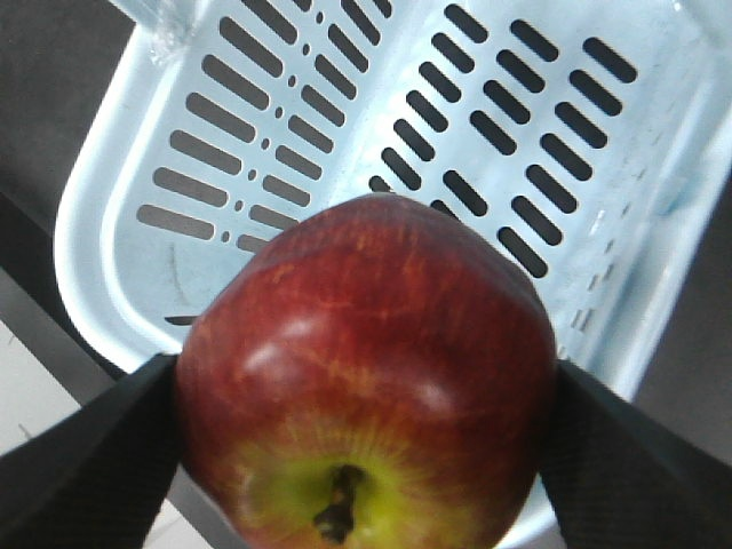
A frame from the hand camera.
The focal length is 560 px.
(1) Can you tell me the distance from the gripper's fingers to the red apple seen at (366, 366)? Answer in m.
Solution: 0.033 meters
